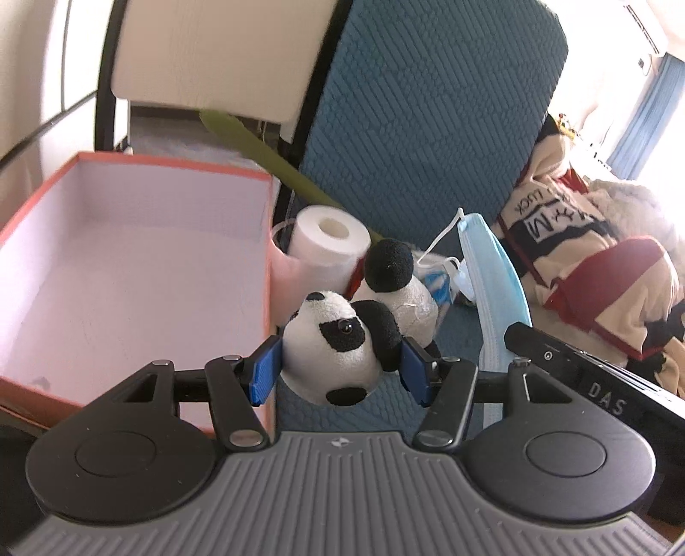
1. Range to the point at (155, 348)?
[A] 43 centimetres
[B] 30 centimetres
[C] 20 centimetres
[B] 30 centimetres
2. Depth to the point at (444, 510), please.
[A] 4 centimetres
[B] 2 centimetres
[A] 4 centimetres
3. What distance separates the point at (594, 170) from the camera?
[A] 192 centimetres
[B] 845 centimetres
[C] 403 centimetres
[A] 192 centimetres
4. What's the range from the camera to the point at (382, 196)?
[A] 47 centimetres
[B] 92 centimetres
[A] 47 centimetres
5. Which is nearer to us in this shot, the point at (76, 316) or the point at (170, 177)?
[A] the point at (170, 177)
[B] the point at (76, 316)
[B] the point at (76, 316)
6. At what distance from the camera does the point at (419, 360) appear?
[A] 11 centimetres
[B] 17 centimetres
[A] 11 centimetres
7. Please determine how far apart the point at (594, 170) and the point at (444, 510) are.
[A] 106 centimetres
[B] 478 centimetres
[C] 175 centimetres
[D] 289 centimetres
[D] 289 centimetres
